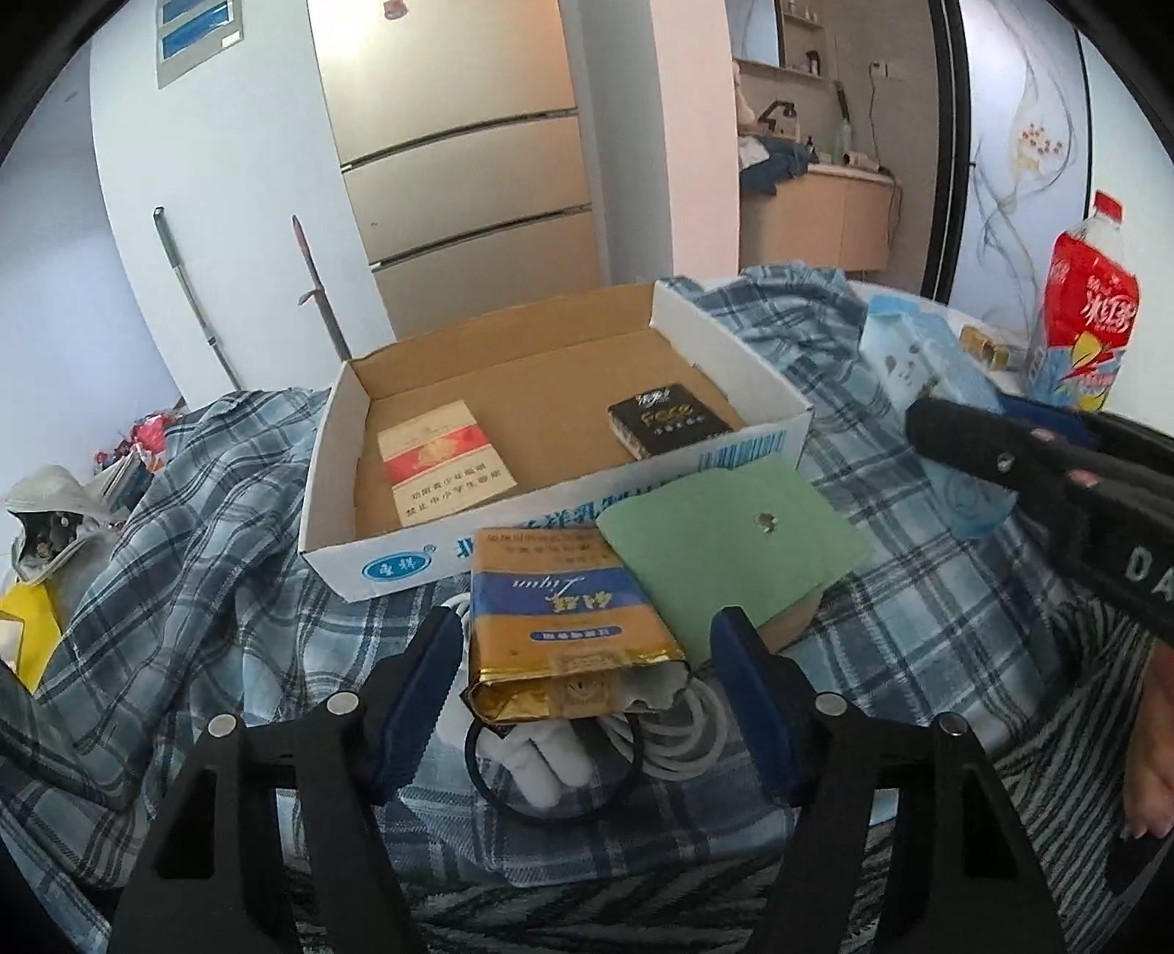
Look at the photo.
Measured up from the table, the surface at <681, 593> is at 0.025 m.
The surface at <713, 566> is 0.024 m above the table.
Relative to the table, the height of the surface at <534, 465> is 0.000 m.
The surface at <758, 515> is 0.023 m above the table.
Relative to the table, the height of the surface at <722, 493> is 0.024 m.
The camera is 0.157 m above the table.
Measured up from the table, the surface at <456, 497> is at 0.022 m.
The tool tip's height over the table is 0.040 m.
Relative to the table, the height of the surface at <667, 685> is 0.037 m.
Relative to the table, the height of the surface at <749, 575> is 0.023 m.
